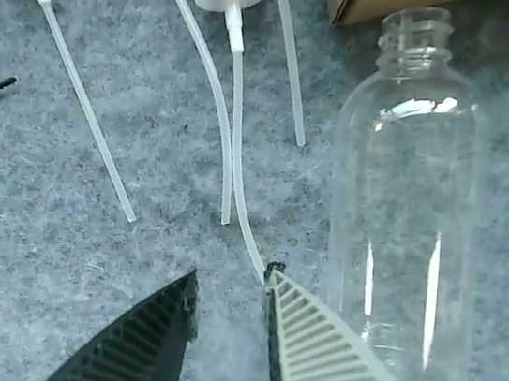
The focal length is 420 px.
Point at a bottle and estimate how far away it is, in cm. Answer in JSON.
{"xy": [410, 138], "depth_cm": 14.3}
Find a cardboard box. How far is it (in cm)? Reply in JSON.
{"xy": [360, 13], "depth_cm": 13.0}
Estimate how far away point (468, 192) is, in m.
0.144
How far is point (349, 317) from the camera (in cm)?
15.7
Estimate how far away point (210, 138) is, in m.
0.152
